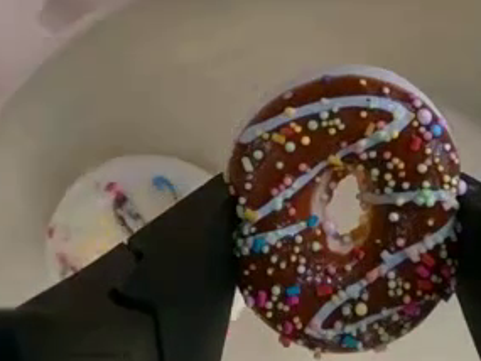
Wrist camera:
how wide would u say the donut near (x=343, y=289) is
~4 centimeters

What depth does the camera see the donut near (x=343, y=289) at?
~9 centimeters

